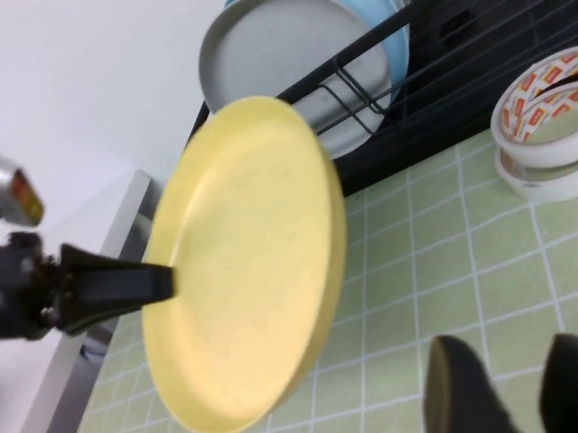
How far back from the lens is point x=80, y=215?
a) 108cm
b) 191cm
a)
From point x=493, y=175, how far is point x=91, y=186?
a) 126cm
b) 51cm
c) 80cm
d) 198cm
c)
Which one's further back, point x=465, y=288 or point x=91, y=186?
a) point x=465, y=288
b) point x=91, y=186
b)
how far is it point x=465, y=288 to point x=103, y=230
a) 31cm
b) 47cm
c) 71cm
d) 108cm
c)
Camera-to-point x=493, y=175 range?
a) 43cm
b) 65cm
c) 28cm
a)
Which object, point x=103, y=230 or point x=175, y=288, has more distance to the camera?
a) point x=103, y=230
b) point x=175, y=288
a)
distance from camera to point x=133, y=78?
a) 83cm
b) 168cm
a)
